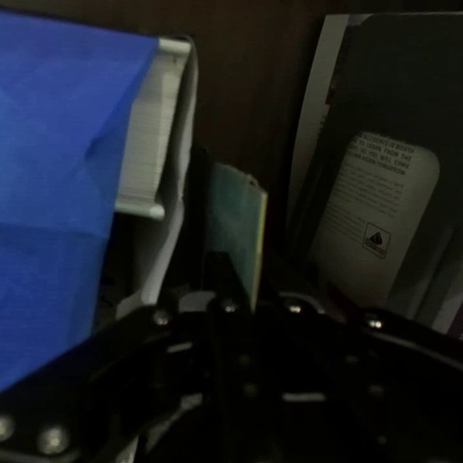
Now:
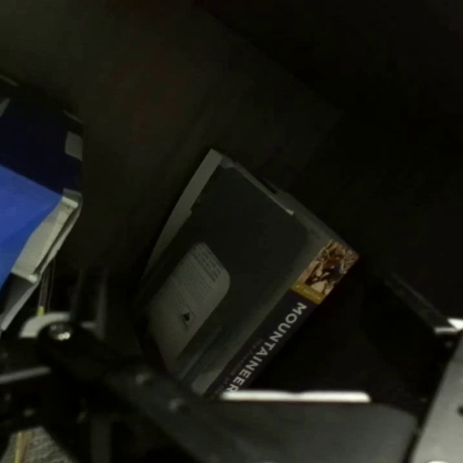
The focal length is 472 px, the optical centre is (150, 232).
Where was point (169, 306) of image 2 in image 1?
[342, 236]
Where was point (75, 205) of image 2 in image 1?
[186, 48]
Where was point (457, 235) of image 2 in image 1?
out of view
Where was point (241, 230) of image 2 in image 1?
[423, 84]
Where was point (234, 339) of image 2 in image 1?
out of view
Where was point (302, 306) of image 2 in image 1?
out of view
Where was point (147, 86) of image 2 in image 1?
out of view
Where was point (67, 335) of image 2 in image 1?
on the gripper
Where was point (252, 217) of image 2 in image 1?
[436, 58]
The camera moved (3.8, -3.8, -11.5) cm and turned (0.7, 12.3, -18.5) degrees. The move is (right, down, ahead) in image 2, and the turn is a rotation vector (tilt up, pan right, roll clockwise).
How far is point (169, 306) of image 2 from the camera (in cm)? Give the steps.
Match in image 1: (342, 236)
Lens distortion: small
Corrected for the turn = (342, 236) rotated by (-0.7, -12.3, 18.5) degrees = (222, 283)
Disparity in x = 222 - 169 = 53 px
Pixels from centre = 222 - 150 = 72 px
Depth = (focal length * move right - pixels from centre * move ahead) / disparity = (472 * 3.8 - 72 * (-11.5)) / 53 = (1793.6 - (-828)) / 53 = 2621.6 / 53 = 49.5 cm
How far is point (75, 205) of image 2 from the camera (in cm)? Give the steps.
Match in image 1: (186, 48)
Lens distortion: small
Corrected for the turn = (186, 48) rotated by (-0.7, -12.3, 18.5) degrees = (141, 60)
Disparity in y = 60 - 205 = -145 px
Pixels from centre = 60 - 232 = -172 px
Depth = (focal length * move down - pixels from centre * move ahead) / disparity = (472 * (-3.8) - (-172) * (-11.5)) / (-145) = (-1793.6 - 1978) / (-145) = -3771.6 / (-145) = 26.0 cm
